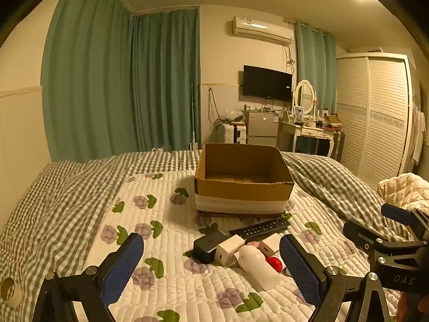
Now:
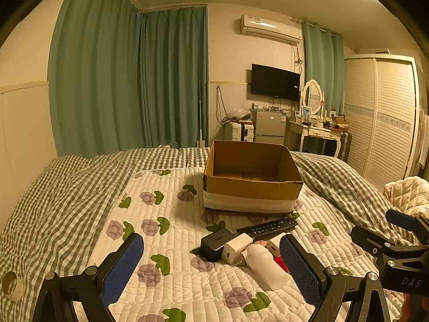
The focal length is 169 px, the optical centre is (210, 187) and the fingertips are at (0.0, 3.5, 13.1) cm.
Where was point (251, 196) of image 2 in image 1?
[242, 198]
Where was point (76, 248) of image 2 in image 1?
[72, 253]
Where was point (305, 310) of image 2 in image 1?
[298, 309]
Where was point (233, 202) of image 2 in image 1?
[224, 204]
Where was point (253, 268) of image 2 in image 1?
[246, 269]
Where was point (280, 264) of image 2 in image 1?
[272, 264]
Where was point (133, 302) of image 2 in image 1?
[129, 305]
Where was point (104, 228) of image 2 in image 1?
[98, 233]
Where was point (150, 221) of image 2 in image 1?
[143, 225]
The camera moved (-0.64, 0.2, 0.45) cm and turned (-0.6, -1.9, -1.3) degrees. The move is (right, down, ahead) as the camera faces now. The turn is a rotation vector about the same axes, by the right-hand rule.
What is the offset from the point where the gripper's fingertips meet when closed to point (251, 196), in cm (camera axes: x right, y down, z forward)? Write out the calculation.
In image 1: (242, 198)
Lens distortion: small
With the camera's turn undone = (242, 198) rotated by (0.6, 1.9, 1.3) degrees = (248, 197)
Parallax in x = 248 - 251 = -3 px, too small to triangulate
Depth: about 35.1 cm
Right of the camera = (x - centre x) * depth / focal length = (251 - 210) * 35.1 / 169 = 8.5 cm
Down from the camera = (y - centre y) * depth / focal length = (196 - 187) * 35.1 / 169 = 1.9 cm
Offset = (right, down, depth) - fingertips = (8.5, 1.9, 35.1) - (0.0, 3.5, 13.1) = (8.5, -1.6, 22.0) cm
Between the fingers? no
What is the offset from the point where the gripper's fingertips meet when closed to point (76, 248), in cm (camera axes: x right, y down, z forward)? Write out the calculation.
In image 1: (72, 253)
Lens distortion: too large to triangulate
Depth: about 21.3 cm
Right of the camera: about -23.6 cm
Down from the camera: about 10.7 cm
Offset = (right, down, depth) - fingertips = (-23.6, 10.7, 21.3) - (0.0, 3.5, 13.1) = (-23.6, 7.2, 8.2) cm
Between the fingers? no
